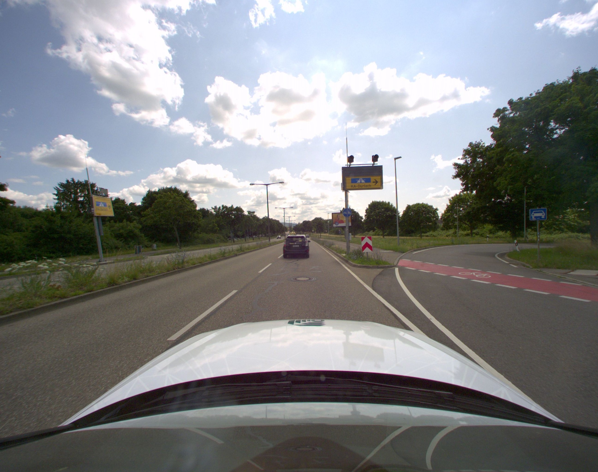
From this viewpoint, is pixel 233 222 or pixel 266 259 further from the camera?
pixel 233 222

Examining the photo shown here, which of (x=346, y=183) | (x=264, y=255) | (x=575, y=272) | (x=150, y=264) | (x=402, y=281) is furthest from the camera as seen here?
(x=264, y=255)

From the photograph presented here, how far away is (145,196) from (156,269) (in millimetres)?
44766

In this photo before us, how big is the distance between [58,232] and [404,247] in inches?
1445

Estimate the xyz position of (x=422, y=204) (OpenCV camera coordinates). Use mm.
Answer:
(32696, -8090, 61332)

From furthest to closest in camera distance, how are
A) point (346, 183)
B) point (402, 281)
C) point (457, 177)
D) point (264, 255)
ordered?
point (457, 177), point (264, 255), point (346, 183), point (402, 281)

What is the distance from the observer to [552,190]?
1761 centimetres

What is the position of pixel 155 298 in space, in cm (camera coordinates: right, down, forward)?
(-365, 157, 555)

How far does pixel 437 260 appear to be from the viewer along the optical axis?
44.2 feet

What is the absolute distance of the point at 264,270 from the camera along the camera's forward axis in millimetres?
9783

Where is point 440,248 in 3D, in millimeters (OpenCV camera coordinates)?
(14268, 1371, 23262)

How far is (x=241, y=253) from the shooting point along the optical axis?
18349 millimetres

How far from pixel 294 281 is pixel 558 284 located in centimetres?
850

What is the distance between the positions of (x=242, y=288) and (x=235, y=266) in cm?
501

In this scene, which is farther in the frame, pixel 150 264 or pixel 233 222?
pixel 233 222

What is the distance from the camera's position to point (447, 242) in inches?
1111

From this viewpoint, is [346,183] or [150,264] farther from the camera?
[346,183]

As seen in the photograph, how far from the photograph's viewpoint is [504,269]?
10.6 m

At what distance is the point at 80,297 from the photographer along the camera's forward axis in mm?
5386

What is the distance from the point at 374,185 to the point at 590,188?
1108 centimetres

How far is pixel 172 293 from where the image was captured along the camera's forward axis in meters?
6.07

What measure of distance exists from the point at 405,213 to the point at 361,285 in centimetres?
6459

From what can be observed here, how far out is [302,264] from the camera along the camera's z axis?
1195 cm
